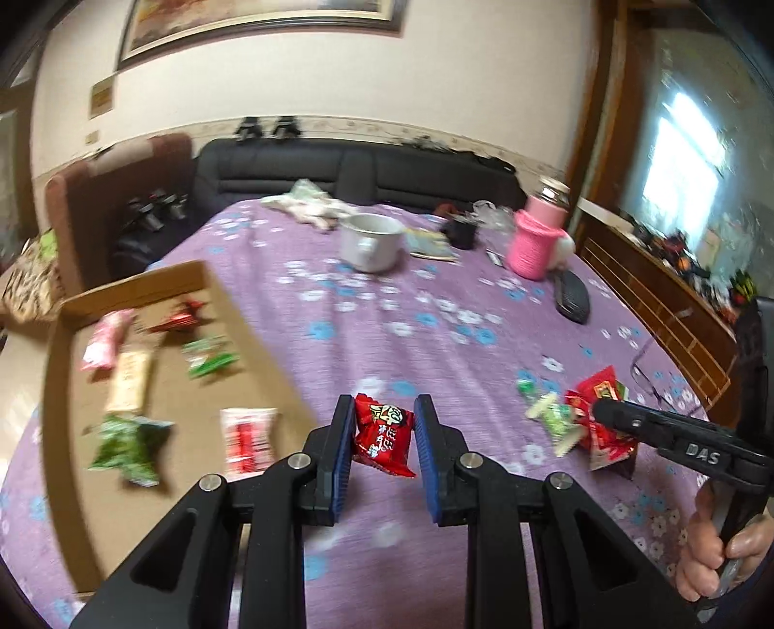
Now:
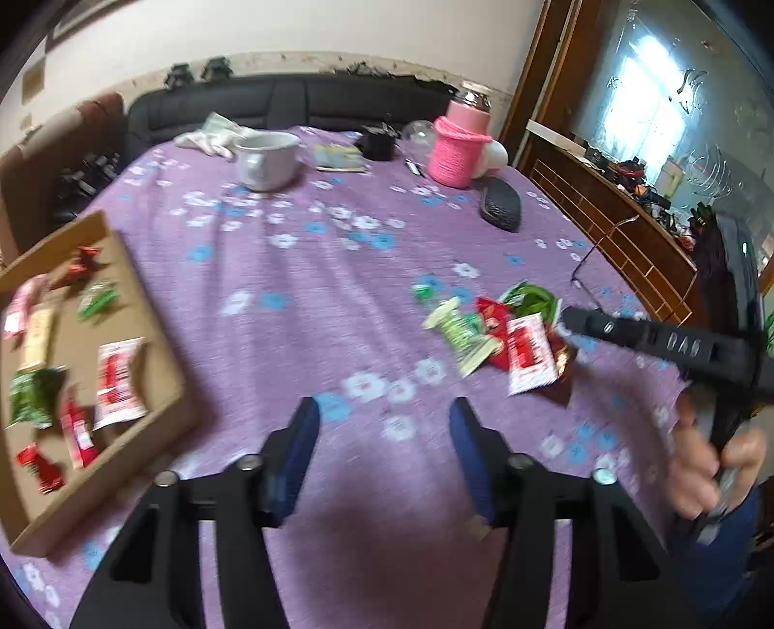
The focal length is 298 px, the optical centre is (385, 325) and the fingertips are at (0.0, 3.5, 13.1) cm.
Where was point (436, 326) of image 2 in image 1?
[538, 416]
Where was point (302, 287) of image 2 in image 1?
[425, 377]
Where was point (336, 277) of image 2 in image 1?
[454, 369]
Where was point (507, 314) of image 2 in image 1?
[589, 404]
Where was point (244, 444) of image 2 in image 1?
[385, 520]
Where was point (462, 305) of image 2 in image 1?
[557, 398]
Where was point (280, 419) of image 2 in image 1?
[420, 496]
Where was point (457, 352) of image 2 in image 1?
[554, 438]
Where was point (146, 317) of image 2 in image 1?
[276, 387]
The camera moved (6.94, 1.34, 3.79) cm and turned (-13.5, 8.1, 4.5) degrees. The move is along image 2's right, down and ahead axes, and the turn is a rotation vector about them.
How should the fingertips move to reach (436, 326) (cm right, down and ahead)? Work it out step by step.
In image 1: (538, 416)
Lens distortion: too large to triangulate
Estimated depth ≈ 23.6 cm
Right of the camera = (x - centre x) * depth / focal length = (436 - 385) * 23.6 / 298 = 4.0 cm
Down from the camera = (y - centre y) * depth / focal length = (326 - 325) * 23.6 / 298 = 0.1 cm
From the fingertips = (right, down, depth) - fingertips = (4.0, 0.1, 23.6) - (0.0, 3.5, 13.1) = (4.0, -3.4, 10.5) cm
If I closed now, would that point be between the fingertips? no
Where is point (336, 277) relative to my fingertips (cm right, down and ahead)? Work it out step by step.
In image 1: (454, 369)
Lens distortion: small
With the camera's turn undone = (454, 369) rotated by (13.5, -8.1, -4.5) degrees = (411, 294)
Disparity in x = 411 - 336 = 75 px
Pixels from centre = 411 - 385 = 26 px
Depth = (focal length * move right - pixels from centre * move ahead) / disparity = (298 * 6.94 - 26 * 3.79) / 75 = (2068.12 - 98.54) / 75 = 1969.58 / 75 = 26.3 cm
Right of the camera = (x - centre x) * depth / focal length = (336 - 385) * 26.3 / 298 = -4.3 cm
Down from the camera = (y - centre y) * depth / focal length = (277 - 325) * 26.3 / 298 = -4.2 cm
From the fingertips = (right, down, depth) - fingertips = (-4.3, -4.2, 26.3) - (0.0, 3.5, 13.1) = (-4.3, -7.7, 13.2) cm
If I closed now, would that point be between the fingertips? no
